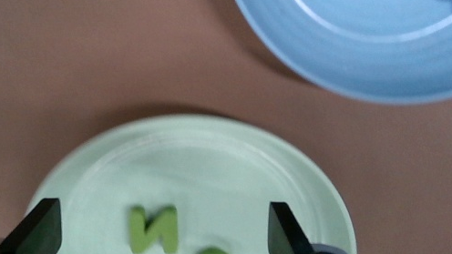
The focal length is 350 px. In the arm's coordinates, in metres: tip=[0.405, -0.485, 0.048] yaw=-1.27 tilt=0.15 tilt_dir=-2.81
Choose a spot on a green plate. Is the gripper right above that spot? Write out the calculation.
Green plate: pixel (194, 163)
Where the gripper would land: (170, 169)
Offset right in the picture ≈ 0.015 m
Offset up in the picture ≈ 0.004 m
Picture right, in the arm's axes = (cos(yaw), sin(yaw)) = (cos(-1.27), sin(-1.27)) = (0.296, -0.955)
Picture up, in the arm's axes = (-sin(yaw), cos(yaw)) = (0.955, 0.296)
Move = offset right * picture right + offset up * picture up = 0.015 * (0.296, -0.955) + 0.004 * (0.955, 0.296) = (0.008, -0.013) m
New position = tip + move = (0.405, -0.485) + (0.008, -0.013) = (0.413, -0.498) m
Length of the move = sqrt(0.008^2 + (-0.013)^2) = 0.015 m
Lined up (within 0.02 m)? 0.015 < 0.02, so yes
